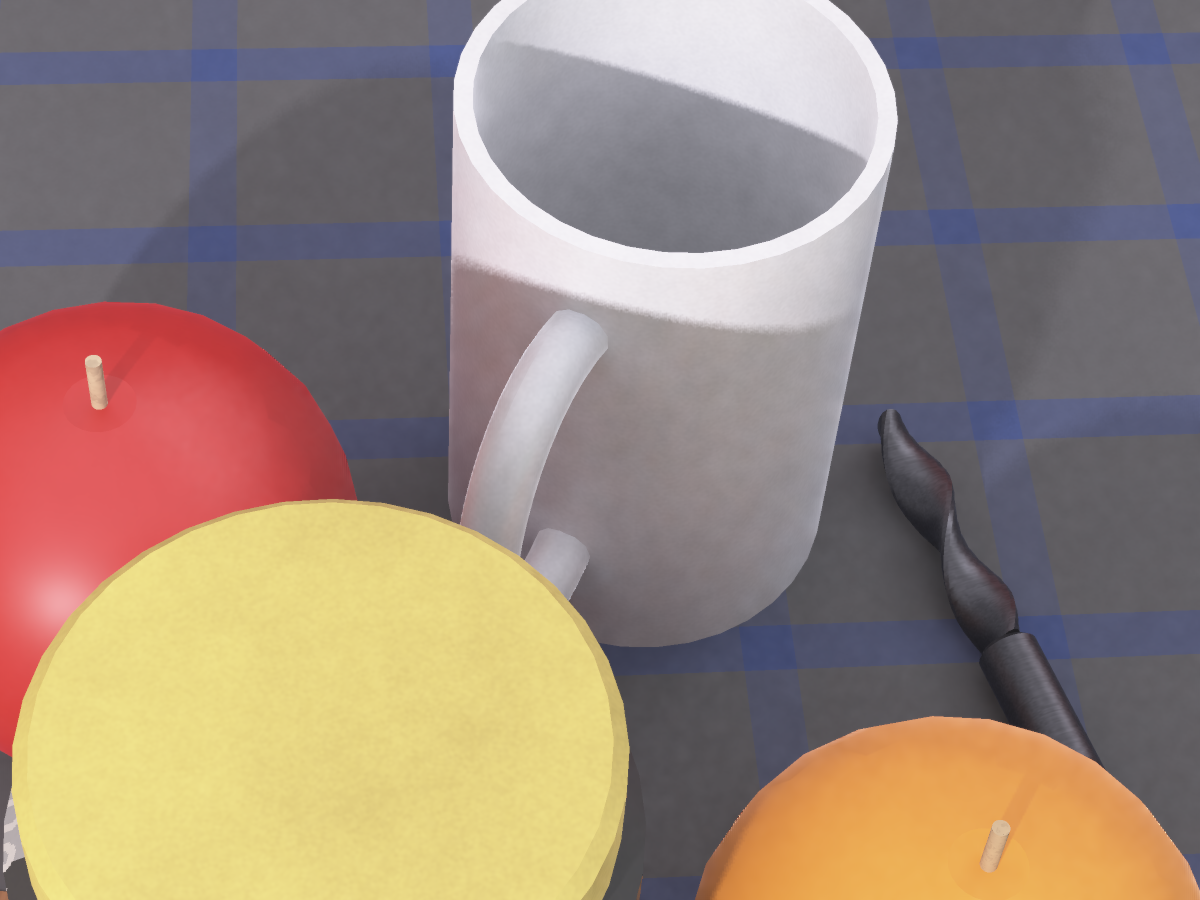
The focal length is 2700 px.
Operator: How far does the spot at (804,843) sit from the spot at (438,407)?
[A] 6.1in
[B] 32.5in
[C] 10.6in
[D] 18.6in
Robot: A
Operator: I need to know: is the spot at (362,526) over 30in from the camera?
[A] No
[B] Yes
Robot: A
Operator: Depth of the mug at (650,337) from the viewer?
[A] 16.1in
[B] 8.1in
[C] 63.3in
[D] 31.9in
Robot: A
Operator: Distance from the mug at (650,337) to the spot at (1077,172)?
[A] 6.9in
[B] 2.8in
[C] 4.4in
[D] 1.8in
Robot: A
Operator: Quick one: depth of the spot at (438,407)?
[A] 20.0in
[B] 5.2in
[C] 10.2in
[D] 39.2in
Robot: A
